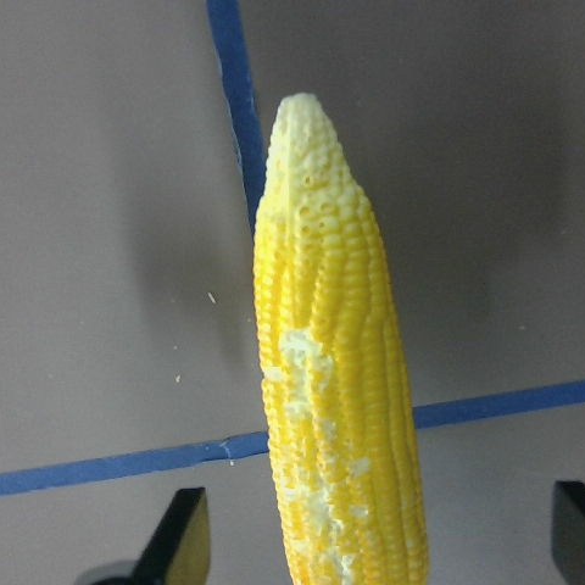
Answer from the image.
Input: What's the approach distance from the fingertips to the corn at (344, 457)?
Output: 1.9 centimeters.
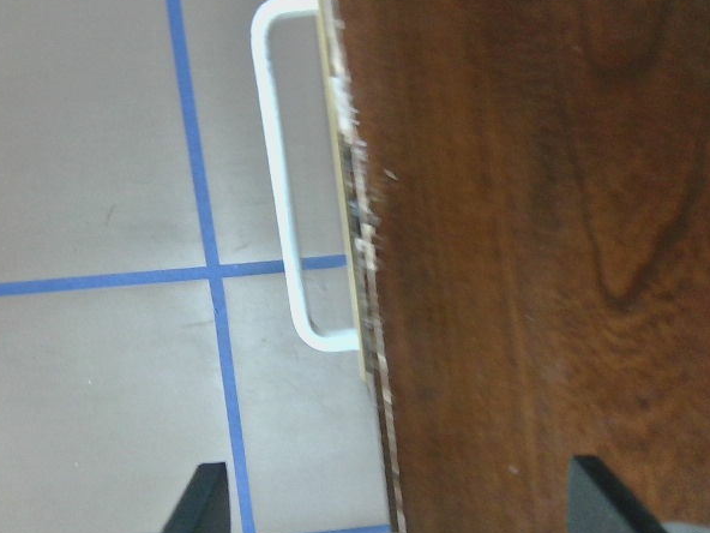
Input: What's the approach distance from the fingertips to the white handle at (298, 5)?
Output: 10.9 centimeters.
